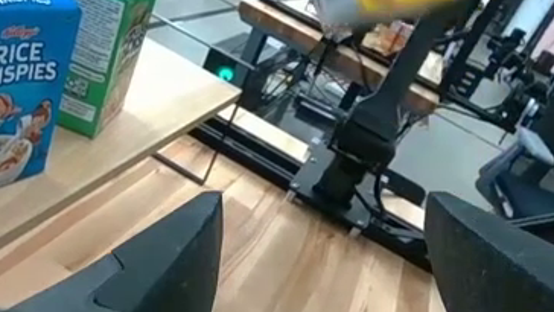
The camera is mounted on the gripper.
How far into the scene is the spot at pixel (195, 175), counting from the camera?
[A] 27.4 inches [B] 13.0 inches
[A] 27.4 inches
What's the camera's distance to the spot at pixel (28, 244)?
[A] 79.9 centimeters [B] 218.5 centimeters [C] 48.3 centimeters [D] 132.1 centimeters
[C] 48.3 centimeters
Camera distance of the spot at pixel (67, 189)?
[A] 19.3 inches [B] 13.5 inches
[B] 13.5 inches
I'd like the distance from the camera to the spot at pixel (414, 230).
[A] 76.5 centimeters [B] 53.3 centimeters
[A] 76.5 centimeters
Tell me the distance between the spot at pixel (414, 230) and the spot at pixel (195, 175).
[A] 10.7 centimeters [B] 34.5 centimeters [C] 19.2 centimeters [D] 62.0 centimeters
[B] 34.5 centimeters
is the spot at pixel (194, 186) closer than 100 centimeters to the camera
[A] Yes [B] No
[A] Yes
